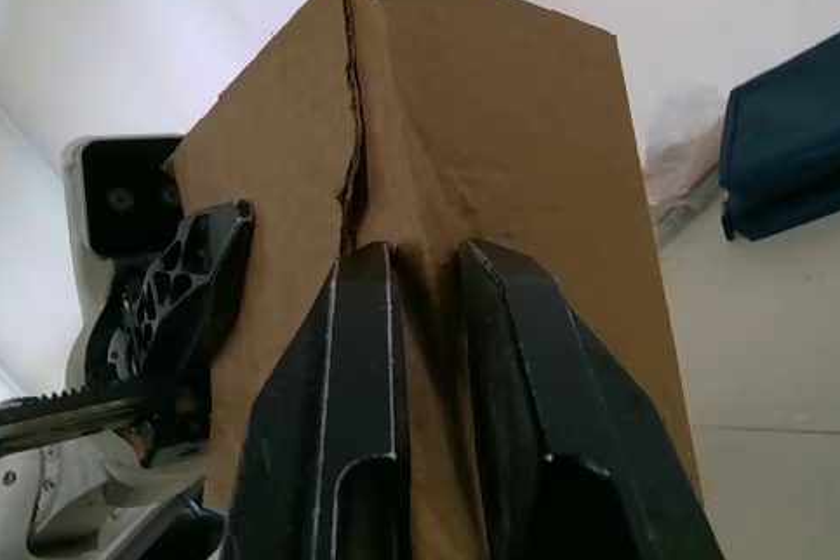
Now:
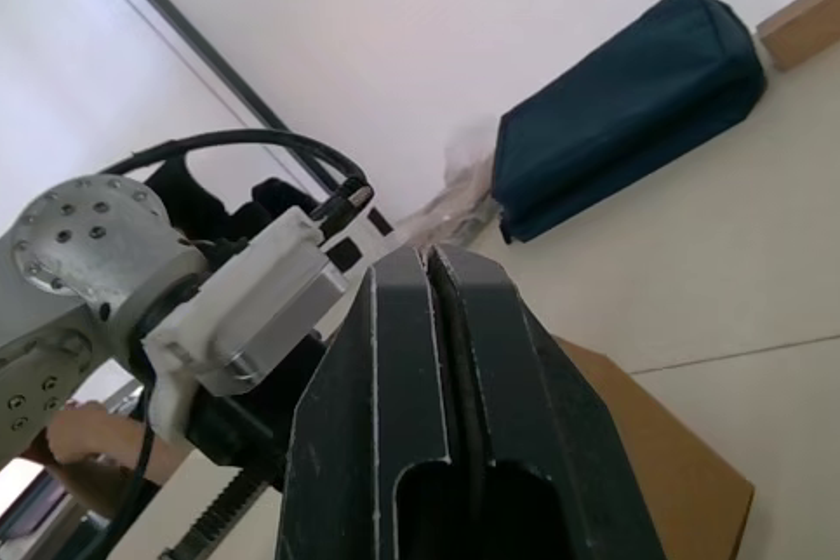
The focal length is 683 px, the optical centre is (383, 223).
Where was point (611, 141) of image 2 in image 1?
out of view
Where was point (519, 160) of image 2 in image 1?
[757, 143]
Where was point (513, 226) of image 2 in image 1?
[740, 220]
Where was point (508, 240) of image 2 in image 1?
[730, 236]
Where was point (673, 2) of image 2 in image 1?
out of view
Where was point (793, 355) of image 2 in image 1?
out of view
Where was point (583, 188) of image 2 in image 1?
out of view
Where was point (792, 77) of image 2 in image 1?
out of view
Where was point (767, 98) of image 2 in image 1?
out of view
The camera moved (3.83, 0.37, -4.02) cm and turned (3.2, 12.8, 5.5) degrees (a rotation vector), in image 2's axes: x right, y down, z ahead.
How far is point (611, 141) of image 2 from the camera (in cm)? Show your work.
Match in image 1: out of view, so can't triangulate
Estimated depth ≈ 54.1 cm
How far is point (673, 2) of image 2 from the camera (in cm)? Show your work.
Match in image 1: out of view, so can't triangulate
Estimated depth ≈ 60.4 cm
